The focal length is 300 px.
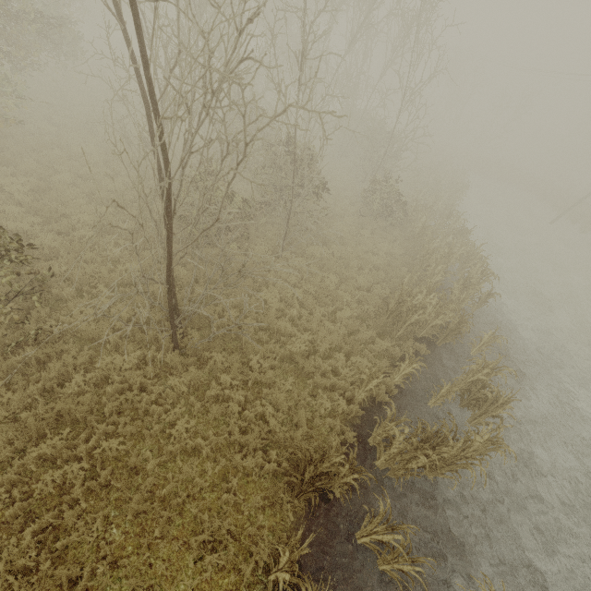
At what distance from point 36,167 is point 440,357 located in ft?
58.0

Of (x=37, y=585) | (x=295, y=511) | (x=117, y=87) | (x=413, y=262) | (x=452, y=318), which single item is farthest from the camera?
(x=117, y=87)

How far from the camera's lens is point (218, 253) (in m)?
10.4

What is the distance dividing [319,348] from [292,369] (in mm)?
1066

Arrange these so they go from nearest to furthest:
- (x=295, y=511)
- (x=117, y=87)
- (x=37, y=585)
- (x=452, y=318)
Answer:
(x=37, y=585) → (x=295, y=511) → (x=452, y=318) → (x=117, y=87)

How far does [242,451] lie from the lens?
6.38 m

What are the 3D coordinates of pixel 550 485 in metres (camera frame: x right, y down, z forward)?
(6.79, 5.04, 7.86)

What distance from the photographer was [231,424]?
641cm

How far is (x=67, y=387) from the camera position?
238 inches

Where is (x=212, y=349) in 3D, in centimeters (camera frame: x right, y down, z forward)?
(-221, 144, 790)

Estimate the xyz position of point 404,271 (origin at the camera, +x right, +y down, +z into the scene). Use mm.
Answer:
(4535, -984, 12352)

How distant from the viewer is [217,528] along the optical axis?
511cm

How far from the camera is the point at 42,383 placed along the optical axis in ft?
20.0

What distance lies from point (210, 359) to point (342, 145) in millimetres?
20929

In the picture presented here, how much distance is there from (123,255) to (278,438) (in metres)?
7.54

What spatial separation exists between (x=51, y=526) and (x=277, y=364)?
197 inches

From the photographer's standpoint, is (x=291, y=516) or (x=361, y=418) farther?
(x=361, y=418)

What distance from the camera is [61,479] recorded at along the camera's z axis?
5.26 m

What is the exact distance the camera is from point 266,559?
15.7ft

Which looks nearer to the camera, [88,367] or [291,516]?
[291,516]

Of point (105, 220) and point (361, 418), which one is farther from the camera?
point (105, 220)

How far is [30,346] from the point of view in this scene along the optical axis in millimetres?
6484
